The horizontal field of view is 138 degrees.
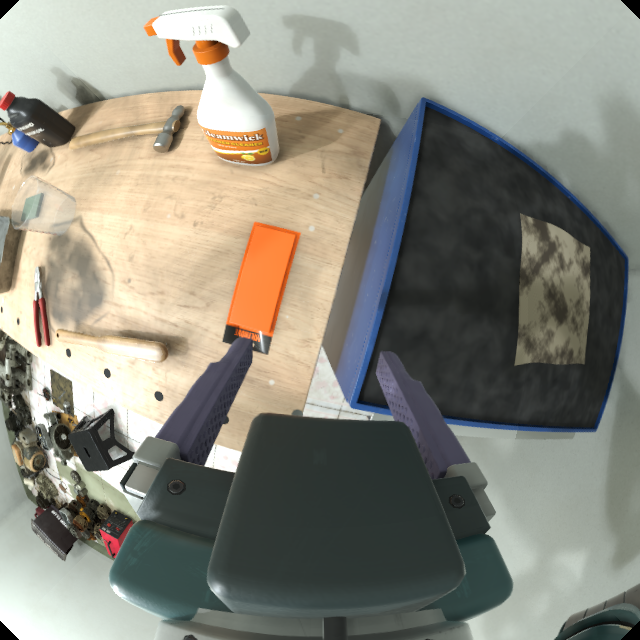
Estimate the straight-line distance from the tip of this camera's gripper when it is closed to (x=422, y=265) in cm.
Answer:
20.9

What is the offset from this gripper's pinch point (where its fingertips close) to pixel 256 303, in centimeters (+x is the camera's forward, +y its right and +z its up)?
(20.1, -8.8, 4.7)

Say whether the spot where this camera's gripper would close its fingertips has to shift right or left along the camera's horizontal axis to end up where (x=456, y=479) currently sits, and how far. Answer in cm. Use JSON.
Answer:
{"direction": "right", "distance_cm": 3.9}

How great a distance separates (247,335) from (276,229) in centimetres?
16.0

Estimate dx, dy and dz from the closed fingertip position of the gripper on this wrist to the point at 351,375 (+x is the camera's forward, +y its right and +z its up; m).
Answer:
(0.163, 0.043, -0.047)

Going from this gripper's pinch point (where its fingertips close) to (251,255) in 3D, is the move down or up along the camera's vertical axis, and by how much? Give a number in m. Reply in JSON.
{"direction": "up", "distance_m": 0.116}

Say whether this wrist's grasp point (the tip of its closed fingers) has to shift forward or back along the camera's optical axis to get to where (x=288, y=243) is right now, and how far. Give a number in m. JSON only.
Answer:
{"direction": "forward", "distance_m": 0.198}

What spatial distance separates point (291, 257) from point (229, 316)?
125 millimetres

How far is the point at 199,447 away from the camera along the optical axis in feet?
0.257

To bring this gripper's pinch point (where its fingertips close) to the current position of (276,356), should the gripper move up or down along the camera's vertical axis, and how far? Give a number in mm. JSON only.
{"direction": "down", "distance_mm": 30}

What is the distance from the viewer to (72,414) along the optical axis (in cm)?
119.8

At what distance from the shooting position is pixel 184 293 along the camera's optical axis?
366 millimetres

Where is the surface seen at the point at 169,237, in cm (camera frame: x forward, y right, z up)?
(35.8, -23.8, 13.0)

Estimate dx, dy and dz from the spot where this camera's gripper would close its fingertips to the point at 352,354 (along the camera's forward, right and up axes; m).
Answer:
(0.190, 0.047, -0.023)

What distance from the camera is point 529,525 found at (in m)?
0.480

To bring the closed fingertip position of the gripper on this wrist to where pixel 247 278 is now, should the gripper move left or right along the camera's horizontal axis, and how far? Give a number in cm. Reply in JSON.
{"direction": "left", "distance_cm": 10.1}

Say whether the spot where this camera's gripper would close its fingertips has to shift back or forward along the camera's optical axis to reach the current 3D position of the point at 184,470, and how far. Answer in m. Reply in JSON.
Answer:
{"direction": "back", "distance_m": 0.116}

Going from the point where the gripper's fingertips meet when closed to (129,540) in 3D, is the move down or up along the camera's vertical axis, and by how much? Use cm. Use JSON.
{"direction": "down", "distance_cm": 1.9}

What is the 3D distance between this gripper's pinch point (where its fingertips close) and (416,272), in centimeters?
20.0

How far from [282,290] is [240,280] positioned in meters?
0.063
